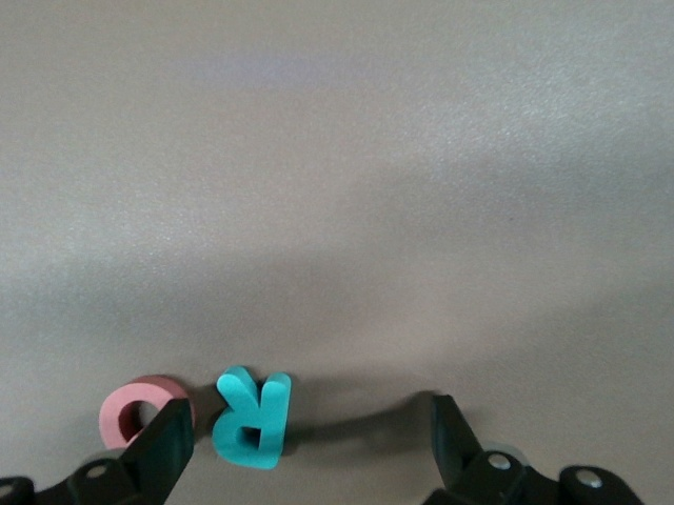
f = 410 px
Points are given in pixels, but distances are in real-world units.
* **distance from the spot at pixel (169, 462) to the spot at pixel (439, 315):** 10.2 centimetres
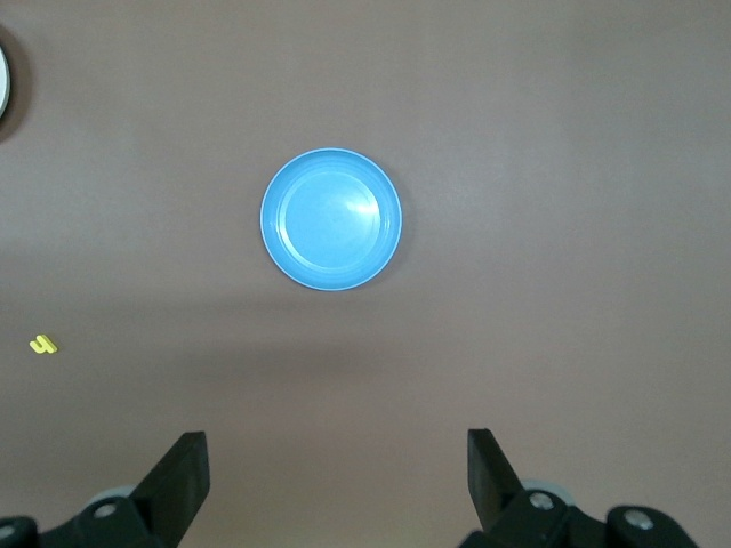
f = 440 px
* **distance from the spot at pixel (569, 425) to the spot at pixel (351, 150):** 51.7 centimetres
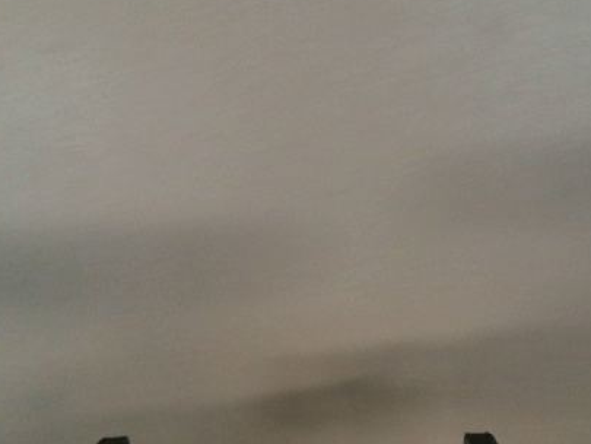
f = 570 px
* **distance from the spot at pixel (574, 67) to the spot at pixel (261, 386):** 16.8 centimetres
